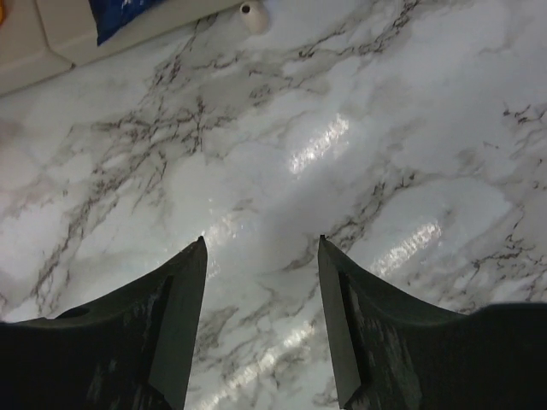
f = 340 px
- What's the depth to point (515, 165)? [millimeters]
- Roughly 198 millimeters from the viewpoint.
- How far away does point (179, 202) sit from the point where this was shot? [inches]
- Estimated at 8.7 inches.
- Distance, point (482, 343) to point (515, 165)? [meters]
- About 0.204 meters.
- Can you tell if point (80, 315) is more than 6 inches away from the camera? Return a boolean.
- False
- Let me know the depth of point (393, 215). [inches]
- Around 8.1 inches.
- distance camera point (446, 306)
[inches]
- 8.1 inches from the camera.
